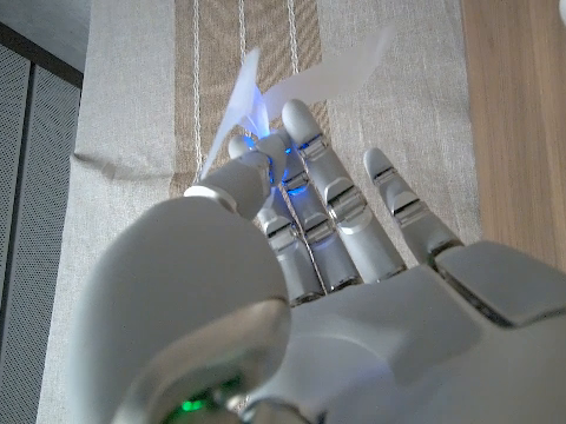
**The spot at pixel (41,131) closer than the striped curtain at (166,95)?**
No

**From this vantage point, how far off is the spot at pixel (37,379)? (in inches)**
The distance between the lens and the spot at pixel (37,379) is 47.3 in.

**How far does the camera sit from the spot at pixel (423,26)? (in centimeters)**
The spot at pixel (423,26) is at a depth of 45.1 cm.

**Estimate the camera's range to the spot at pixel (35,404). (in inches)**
The camera is separated from the spot at pixel (35,404) by 47.0 in.

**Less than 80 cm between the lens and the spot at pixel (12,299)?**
No

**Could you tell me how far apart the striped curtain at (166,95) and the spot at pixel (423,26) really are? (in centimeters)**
The straight-line distance between the striped curtain at (166,95) and the spot at pixel (423,26) is 52.7 cm.

